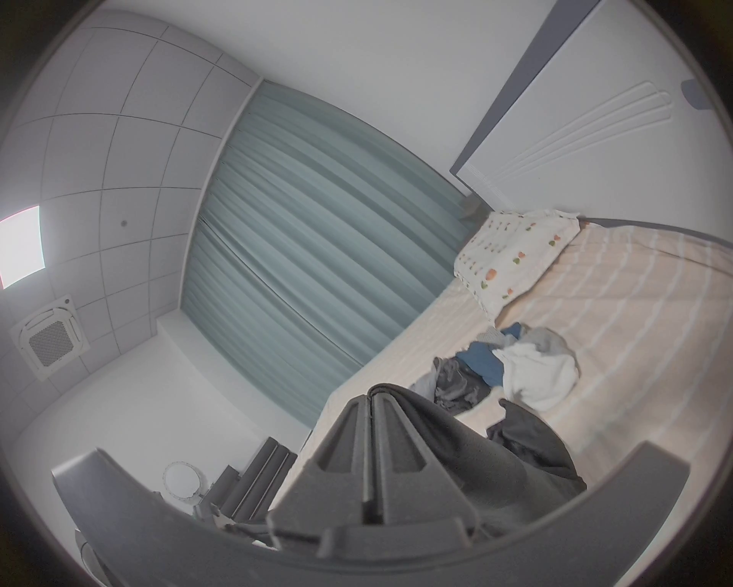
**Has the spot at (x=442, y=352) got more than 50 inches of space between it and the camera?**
No.

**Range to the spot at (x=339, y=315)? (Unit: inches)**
Around 71.0 inches.

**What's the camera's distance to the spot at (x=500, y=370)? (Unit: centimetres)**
Around 34.5 centimetres.

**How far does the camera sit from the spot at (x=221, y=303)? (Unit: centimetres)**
Around 215.6 centimetres.

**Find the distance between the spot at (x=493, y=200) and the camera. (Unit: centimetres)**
Around 86.2 centimetres.

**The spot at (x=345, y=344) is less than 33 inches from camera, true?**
No.

